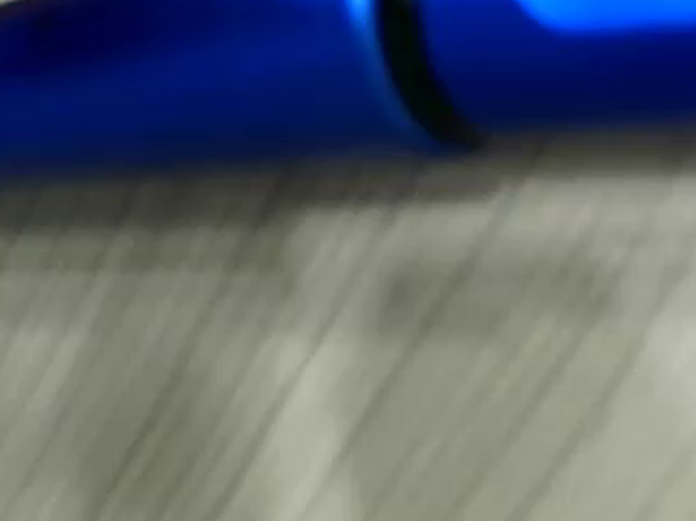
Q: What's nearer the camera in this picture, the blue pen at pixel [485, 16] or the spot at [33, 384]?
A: blue pen at pixel [485, 16]
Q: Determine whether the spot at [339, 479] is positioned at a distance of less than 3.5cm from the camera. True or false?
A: False
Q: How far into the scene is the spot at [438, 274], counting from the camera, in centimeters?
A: 6.7
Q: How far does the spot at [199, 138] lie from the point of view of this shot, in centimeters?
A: 6.9
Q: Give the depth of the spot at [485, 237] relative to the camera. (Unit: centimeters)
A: 6.5
